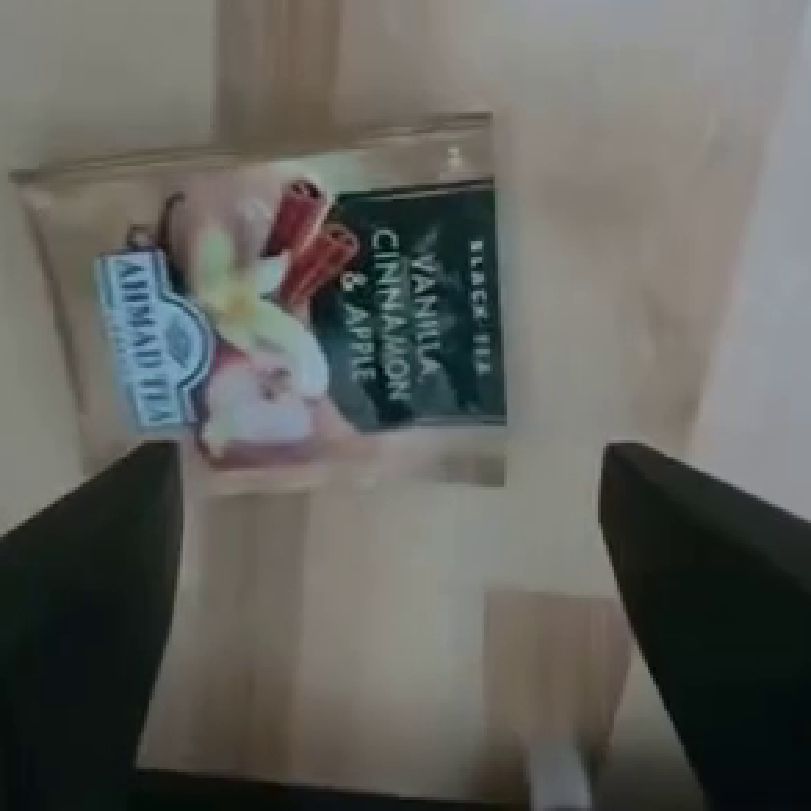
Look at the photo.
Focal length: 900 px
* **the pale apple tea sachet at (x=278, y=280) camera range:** 15 cm
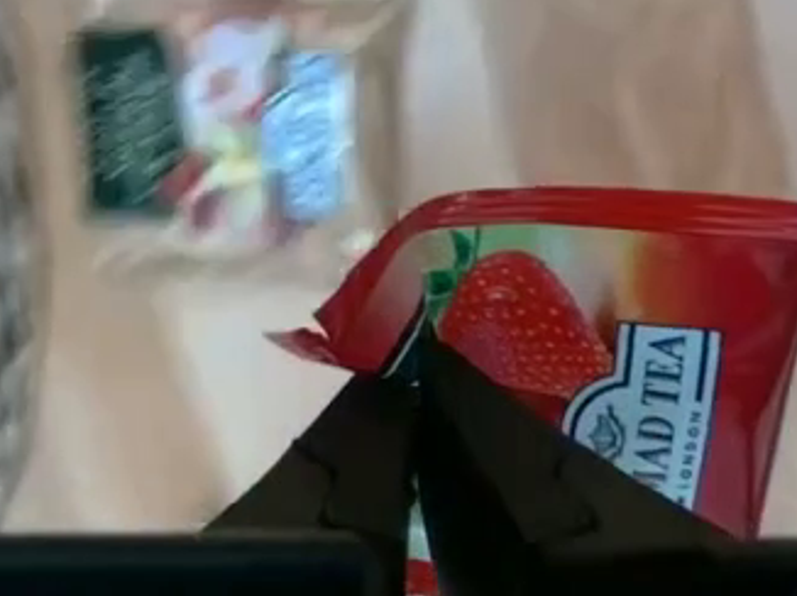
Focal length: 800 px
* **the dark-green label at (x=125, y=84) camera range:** 17 cm
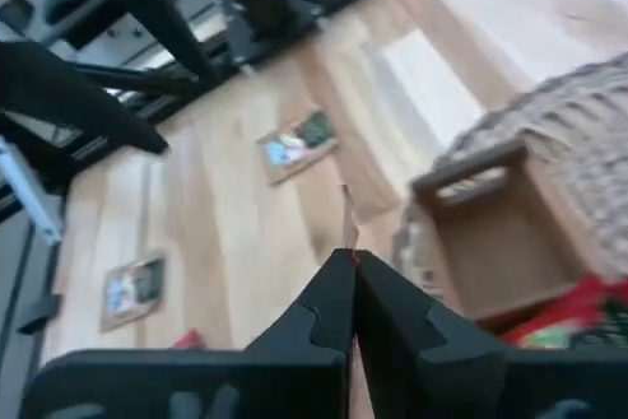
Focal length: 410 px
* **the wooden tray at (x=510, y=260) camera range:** 26 cm
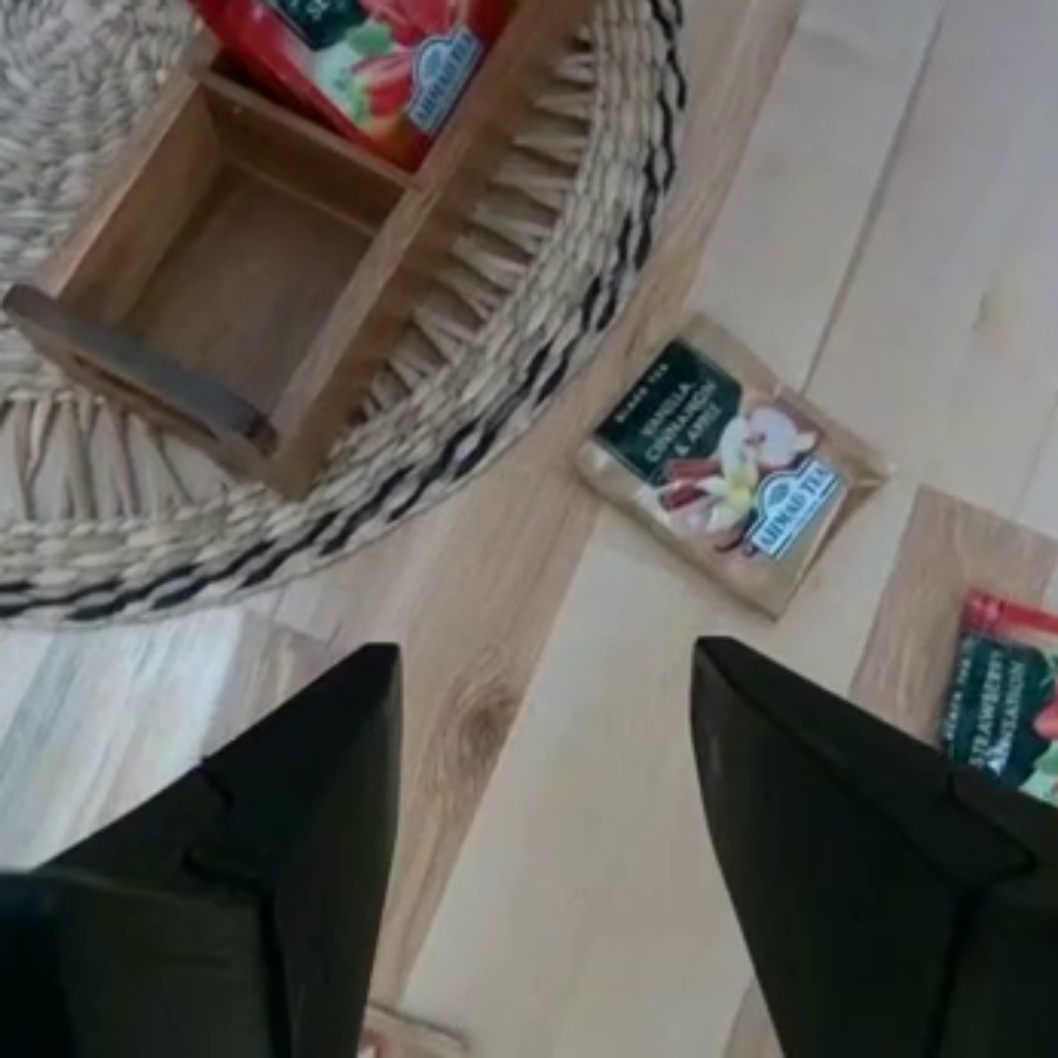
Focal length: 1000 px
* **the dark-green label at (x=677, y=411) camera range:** 30 cm
